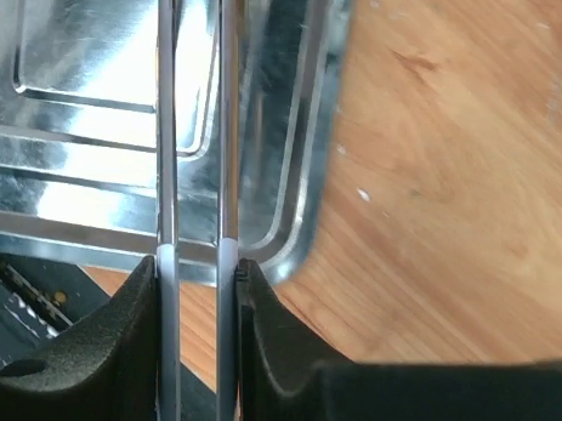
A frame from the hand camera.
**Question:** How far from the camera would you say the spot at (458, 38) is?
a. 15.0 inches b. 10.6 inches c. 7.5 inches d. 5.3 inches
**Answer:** b.

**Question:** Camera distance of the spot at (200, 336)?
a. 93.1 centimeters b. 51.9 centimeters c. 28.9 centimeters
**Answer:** c.

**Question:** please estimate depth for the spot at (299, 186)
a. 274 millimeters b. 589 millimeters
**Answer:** a.

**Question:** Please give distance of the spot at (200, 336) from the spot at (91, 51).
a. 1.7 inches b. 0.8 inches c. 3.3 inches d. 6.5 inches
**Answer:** d.

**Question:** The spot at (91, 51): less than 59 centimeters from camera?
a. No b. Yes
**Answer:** b.

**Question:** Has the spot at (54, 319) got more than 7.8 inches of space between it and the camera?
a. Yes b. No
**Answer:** a.

